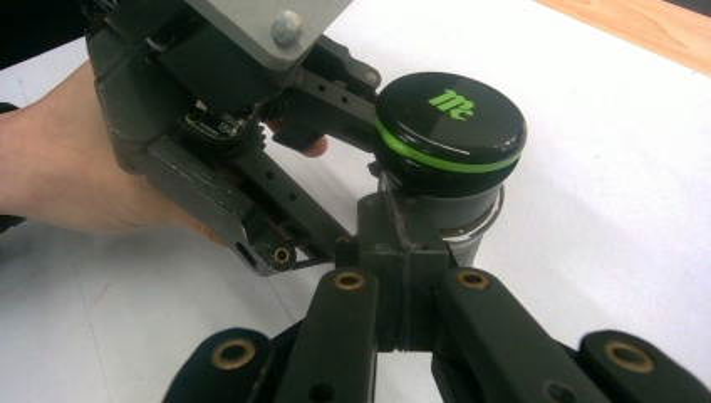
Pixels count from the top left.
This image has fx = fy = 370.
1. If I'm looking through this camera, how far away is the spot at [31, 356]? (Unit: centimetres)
19.0 centimetres
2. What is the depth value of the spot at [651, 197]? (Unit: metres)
0.193 metres
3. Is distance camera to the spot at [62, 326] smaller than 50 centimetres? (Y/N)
Y
